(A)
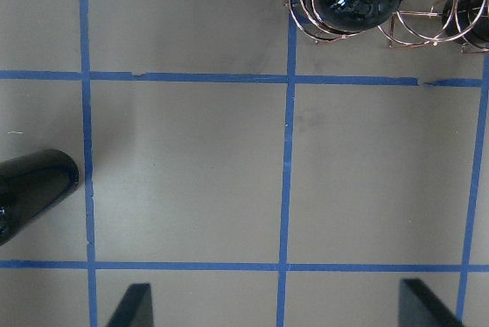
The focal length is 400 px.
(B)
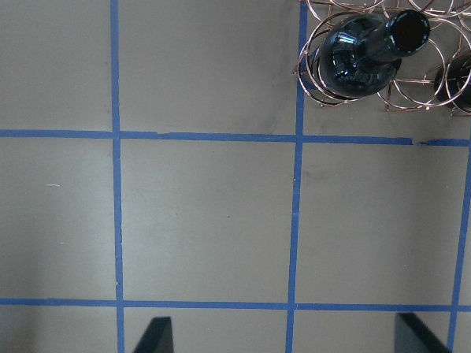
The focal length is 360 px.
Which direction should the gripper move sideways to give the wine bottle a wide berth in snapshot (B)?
left

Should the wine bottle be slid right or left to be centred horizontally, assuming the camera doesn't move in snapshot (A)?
right

